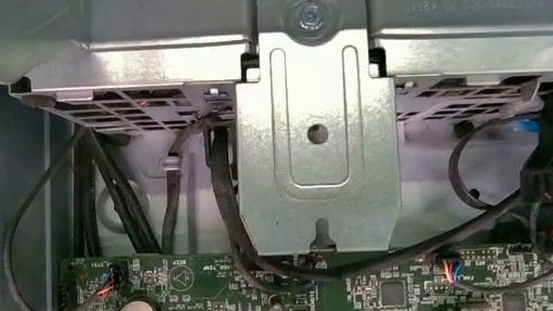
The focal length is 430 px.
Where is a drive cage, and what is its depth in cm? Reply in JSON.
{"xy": [229, 1], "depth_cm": 13.2}
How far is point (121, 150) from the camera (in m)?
0.232
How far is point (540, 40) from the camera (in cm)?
13.1
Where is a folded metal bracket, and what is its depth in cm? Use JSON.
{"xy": [317, 158], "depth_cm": 12.9}
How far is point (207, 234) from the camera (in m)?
0.225
